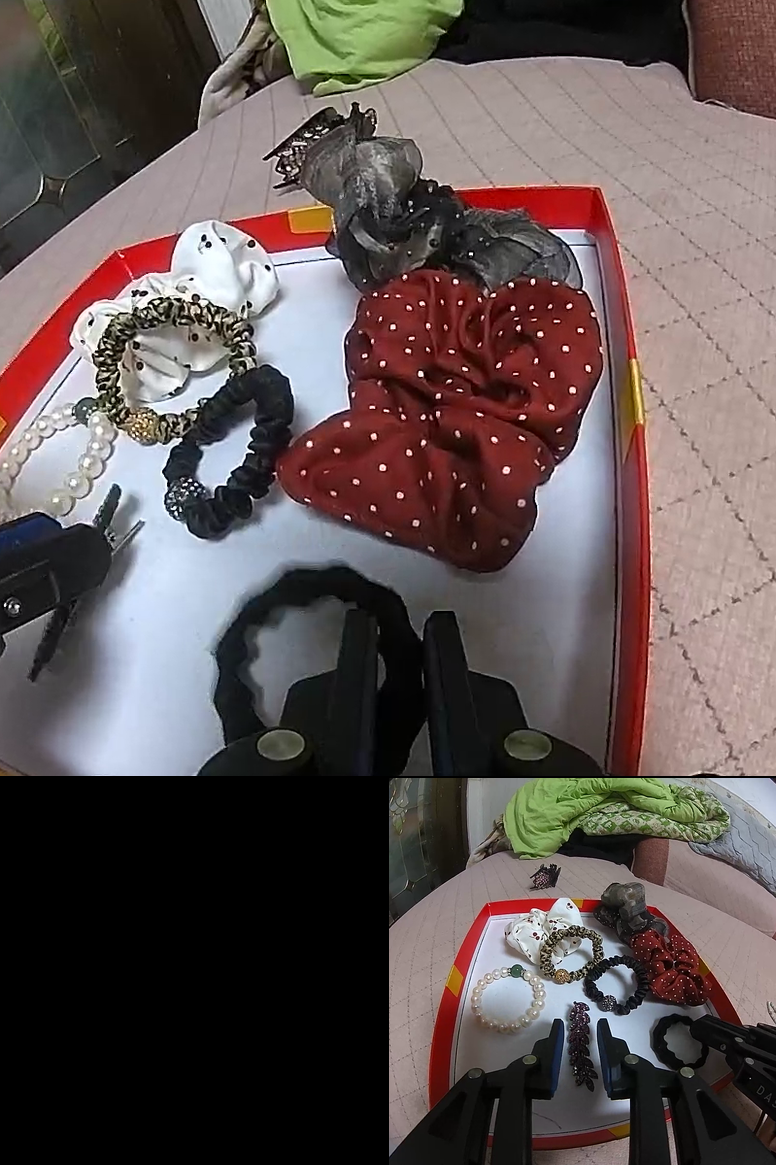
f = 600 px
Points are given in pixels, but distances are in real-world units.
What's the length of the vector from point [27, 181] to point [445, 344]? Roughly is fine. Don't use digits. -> Ninety-two centimetres
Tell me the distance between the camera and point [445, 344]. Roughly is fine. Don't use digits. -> Seventeen centimetres
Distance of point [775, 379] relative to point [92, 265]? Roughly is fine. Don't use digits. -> Forty-four centimetres
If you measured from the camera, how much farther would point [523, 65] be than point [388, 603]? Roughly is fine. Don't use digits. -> Thirty-six centimetres
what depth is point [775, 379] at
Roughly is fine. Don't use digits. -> Eighteen centimetres
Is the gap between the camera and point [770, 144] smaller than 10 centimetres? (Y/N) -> N
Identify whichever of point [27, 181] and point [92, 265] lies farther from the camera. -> Point [27, 181]
